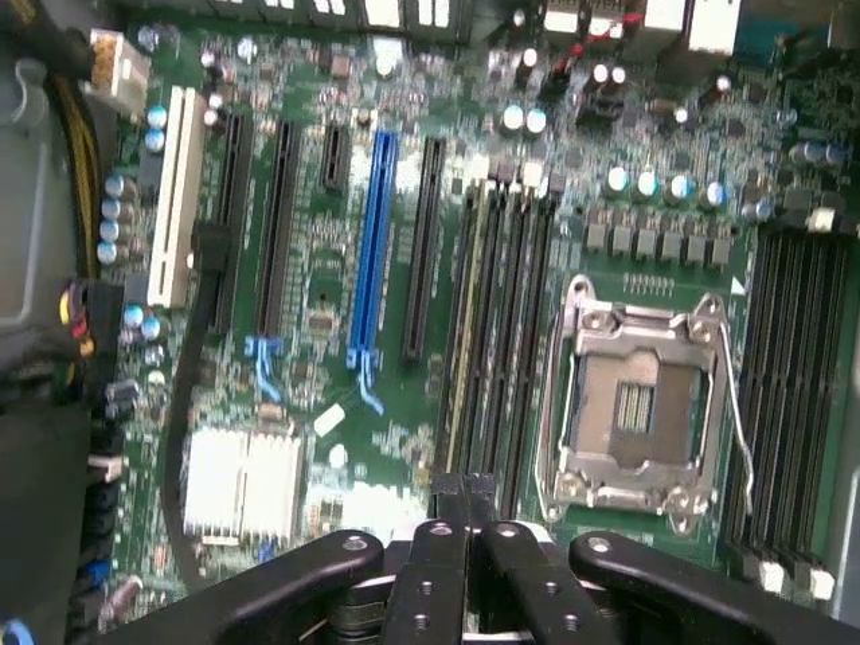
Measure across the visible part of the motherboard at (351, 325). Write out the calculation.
Real size ≈ 26.1 cm
Edge pixels: (125, 312), (747, 348)
Apparent size = √((747 − 125)² + (348 − 312)²) = 623 px
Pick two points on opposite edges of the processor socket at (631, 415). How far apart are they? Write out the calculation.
Real size ≈ 8.4 cm
Edge pixels: (623, 508), (642, 308)
Apparent size = √((642 − 623)² + (508 − 308)²) = 201 px
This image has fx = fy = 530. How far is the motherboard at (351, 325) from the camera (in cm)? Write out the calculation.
Distance = focal length × real size ÷ apparent size = 530 × 26.1 ÷ 623 = 22.2 cm
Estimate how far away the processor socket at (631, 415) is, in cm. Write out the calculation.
Distance = focal length × real size ÷ apparent size = 530 × 8.4 ÷ 201 = 22.1 cm
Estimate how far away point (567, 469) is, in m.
0.221
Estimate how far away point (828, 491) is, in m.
0.224
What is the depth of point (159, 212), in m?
0.208
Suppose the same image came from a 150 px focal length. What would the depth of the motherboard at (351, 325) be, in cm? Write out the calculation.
Distance = focal length × real size ÷ apparent size = 150 × 26.1 ÷ 623 = 6.3 cm
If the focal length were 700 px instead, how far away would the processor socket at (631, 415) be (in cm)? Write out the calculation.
Distance = focal length × real size ÷ apparent size = 700 × 8.4 ÷ 201 = 29.3 cm
